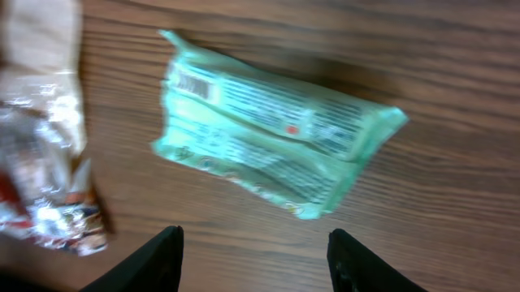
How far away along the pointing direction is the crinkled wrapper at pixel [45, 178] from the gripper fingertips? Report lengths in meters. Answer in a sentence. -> Counting only the direction the gripper points, the crinkled wrapper at pixel [45, 178] is ahead of the jaw tips by 0.105 m.
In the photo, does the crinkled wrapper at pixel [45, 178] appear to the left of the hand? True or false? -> true
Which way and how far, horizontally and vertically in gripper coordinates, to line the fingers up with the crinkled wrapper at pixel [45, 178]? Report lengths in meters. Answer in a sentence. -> The gripper should go 0.171 m to the left and 0.040 m down.
